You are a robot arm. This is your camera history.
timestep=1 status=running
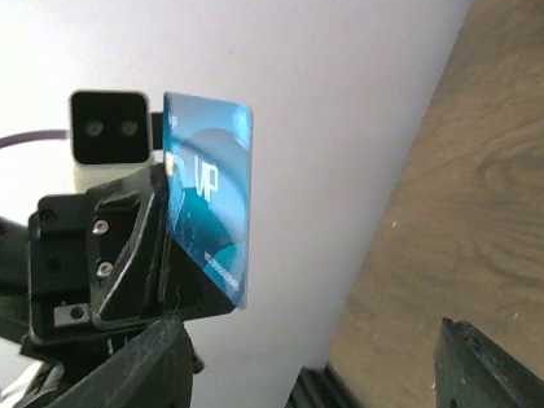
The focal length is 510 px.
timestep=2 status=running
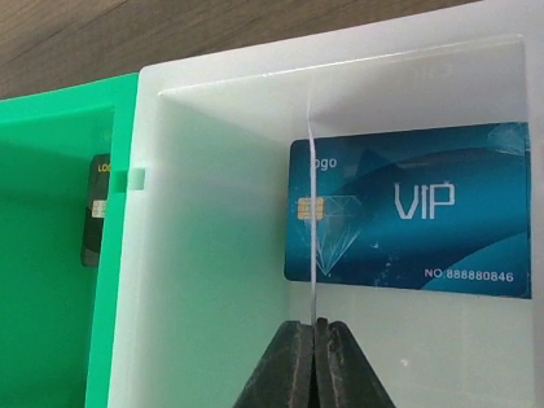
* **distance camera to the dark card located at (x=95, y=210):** 25.4 cm
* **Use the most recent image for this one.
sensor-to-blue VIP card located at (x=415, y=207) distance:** 16.4 cm
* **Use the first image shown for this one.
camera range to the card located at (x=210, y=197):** 15.0 cm
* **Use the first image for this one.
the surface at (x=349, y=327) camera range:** 68.0 cm
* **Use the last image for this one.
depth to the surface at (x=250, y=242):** 18.4 cm
